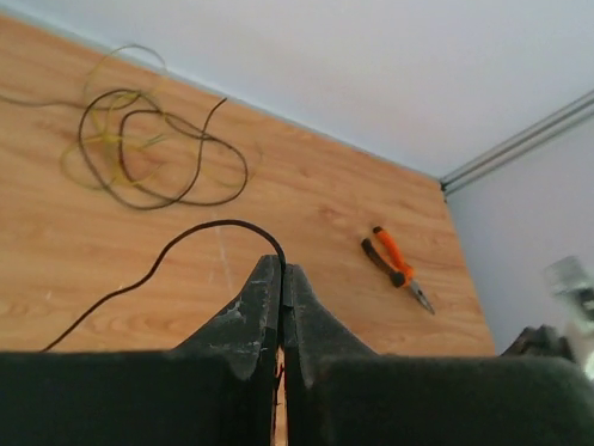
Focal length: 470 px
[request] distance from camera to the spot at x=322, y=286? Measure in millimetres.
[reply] 622 millimetres
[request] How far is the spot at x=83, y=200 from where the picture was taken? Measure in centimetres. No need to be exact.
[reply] 45 centimetres
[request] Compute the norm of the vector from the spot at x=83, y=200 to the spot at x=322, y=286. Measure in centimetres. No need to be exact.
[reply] 32 centimetres
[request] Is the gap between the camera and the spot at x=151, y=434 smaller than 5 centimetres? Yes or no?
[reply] yes
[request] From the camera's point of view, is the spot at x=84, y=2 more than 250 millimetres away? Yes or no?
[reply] yes
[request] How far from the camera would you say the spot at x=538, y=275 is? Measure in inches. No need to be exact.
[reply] 35 inches
